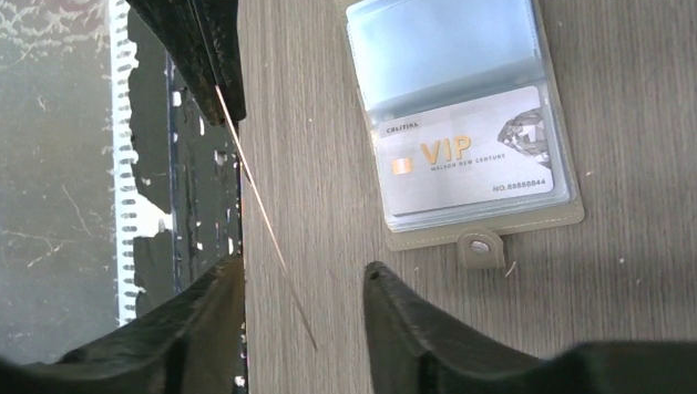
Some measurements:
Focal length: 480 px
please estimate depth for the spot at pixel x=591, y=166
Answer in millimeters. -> 247 mm
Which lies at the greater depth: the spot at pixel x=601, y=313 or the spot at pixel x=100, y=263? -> The spot at pixel x=100, y=263
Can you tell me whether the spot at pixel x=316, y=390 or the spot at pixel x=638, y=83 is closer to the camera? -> The spot at pixel x=638, y=83
